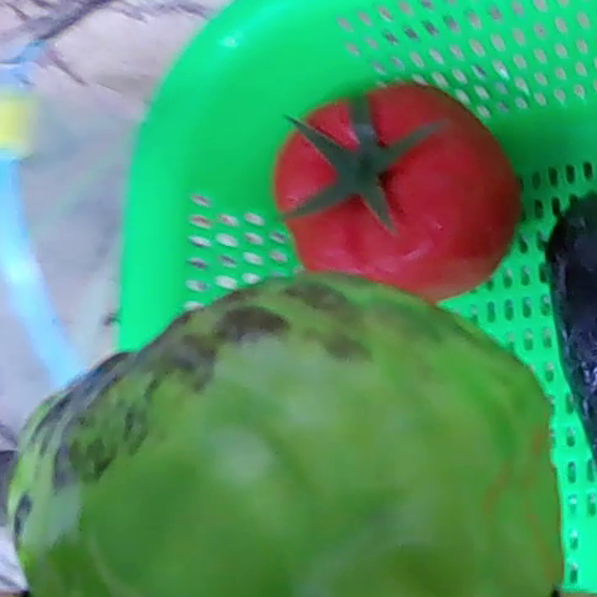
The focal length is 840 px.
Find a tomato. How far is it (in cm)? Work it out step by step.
Position in the image: (394, 186)
Edge pixels: (278, 155), (517, 215)
Size in pixels = √((517 − 278)² + (215 − 155)²) = 246 px
True size ≈ 8.1 cm
Depth = focal length × true size / size in pixels = 840 × 8.1 / 246 = 27.7 cm
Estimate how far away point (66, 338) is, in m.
0.398
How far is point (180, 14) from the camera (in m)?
0.430
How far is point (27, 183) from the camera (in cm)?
45.2
